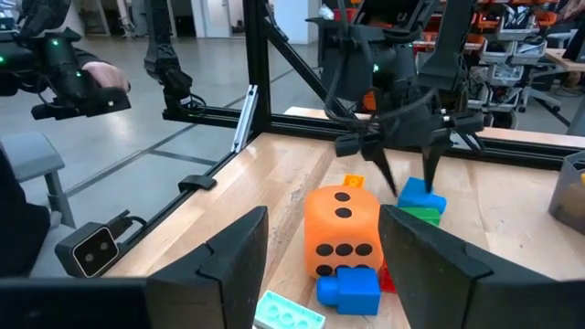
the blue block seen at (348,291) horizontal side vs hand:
Right
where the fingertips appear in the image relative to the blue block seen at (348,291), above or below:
Above
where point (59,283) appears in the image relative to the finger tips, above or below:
Below
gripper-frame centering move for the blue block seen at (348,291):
Right by 4.1 cm / down by 15.1 cm
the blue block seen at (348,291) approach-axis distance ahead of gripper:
12.1 cm
